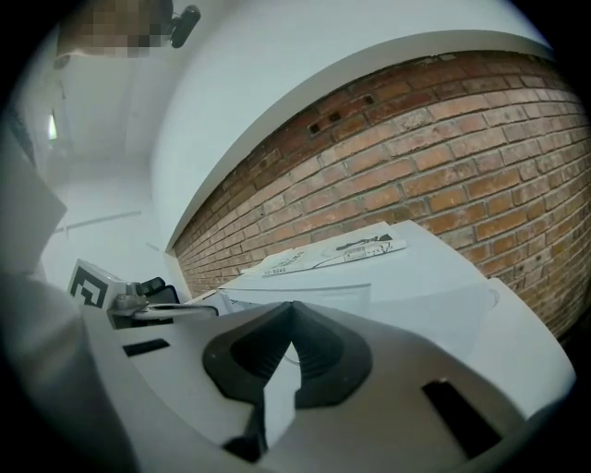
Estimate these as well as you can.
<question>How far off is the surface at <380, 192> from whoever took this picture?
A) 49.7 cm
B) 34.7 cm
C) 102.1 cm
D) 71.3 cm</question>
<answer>B) 34.7 cm</answer>
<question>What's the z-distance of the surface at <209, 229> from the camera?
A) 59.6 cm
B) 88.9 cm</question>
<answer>B) 88.9 cm</answer>
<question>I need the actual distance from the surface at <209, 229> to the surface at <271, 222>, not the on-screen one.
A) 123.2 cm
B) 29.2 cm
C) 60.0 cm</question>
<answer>C) 60.0 cm</answer>
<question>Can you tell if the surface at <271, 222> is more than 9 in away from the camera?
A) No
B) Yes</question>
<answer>B) Yes</answer>
